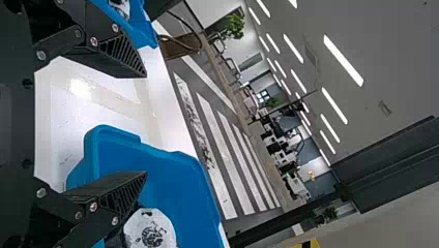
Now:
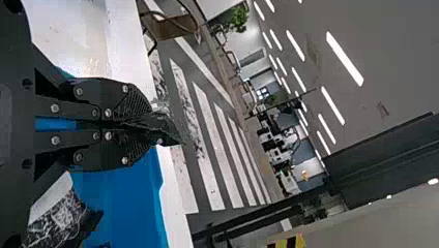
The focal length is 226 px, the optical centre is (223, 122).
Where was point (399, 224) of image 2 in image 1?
[409, 224]
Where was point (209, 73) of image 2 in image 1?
[210, 81]
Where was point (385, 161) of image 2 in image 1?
[391, 166]
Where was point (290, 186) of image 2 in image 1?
[297, 188]
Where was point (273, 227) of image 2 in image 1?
[286, 232]
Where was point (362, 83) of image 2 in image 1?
[363, 83]
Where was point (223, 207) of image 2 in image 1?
[235, 215]
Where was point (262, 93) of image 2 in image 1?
[262, 96]
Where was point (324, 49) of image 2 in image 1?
[322, 51]
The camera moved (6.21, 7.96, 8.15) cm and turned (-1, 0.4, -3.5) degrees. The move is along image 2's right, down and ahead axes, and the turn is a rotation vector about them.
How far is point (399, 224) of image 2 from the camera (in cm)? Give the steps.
Same point in image 1: (409, 224)
Lens distortion: small
Without the rotation = (409, 224) rotated by (1, -0.4, 3.5) degrees = (399, 230)
Parallax in y = 230 - 224 = 6 px, too small to triangulate
Estimated depth: about 170.4 cm
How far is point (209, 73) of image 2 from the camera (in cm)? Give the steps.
Same point in image 1: (210, 81)
Lens distortion: small
Without the rotation = (210, 81) rotated by (1, -0.4, 3.5) degrees = (211, 76)
Parallax in y = 76 - 73 = 3 px, too small to triangulate
Estimated depth: about 571.7 cm
